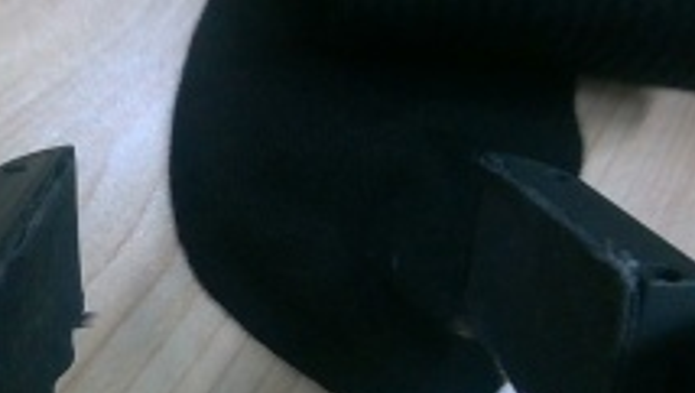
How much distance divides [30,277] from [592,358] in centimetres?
6.0

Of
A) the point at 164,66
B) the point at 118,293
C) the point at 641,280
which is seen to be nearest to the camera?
the point at 641,280

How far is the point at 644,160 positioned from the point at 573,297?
8.9 centimetres

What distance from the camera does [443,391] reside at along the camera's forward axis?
12.6cm

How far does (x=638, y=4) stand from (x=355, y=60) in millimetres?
53

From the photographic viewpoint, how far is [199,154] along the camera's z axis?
13.1cm

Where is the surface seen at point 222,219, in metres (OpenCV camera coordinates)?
(-0.023, 0.004, 0.127)

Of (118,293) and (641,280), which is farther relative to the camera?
(118,293)

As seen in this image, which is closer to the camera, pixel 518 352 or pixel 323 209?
pixel 518 352

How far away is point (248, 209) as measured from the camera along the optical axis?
0.422ft

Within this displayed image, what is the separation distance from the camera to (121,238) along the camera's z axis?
0.399 feet

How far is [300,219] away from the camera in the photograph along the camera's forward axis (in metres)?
0.13

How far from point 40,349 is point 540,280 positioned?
5.8 centimetres

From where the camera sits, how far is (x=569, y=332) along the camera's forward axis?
3.24 inches

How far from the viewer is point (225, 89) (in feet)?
0.45

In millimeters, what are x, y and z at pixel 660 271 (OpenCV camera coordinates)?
(30, 7, 75)

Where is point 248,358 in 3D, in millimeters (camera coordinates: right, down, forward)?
(-17, 28, 119)

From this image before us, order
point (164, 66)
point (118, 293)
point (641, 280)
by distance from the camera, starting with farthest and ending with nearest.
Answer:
point (164, 66)
point (118, 293)
point (641, 280)

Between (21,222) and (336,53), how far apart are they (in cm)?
8.8

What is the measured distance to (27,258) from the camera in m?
0.07

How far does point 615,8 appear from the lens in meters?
0.14

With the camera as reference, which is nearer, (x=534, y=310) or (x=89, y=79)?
(x=534, y=310)

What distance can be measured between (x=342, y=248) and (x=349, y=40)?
43 mm
